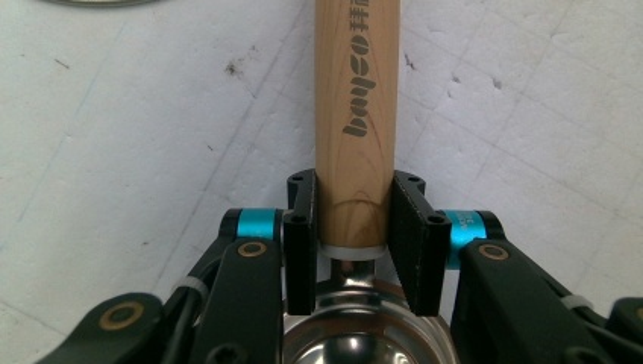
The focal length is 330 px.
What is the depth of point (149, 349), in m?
0.051
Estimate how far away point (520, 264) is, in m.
0.063
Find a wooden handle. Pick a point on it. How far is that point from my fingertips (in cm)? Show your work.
Where the fingertips would meet: at (349, 203), depth ≈ 11.4 cm
Wooden handle: at (355, 23), depth ≈ 7.6 cm
Ahead = object depth - fingertip depth = 7.6 - 11.4 = -3.8 cm
Right of the fingertips ≈ -0.2 cm
Down from the fingertips ≈ -4.4 cm
Total distance = √(ahead² + right² + down²) = √((-3.8)² + (-0.2)² + (-4.4)²) = 5.8 cm
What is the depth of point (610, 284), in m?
0.113
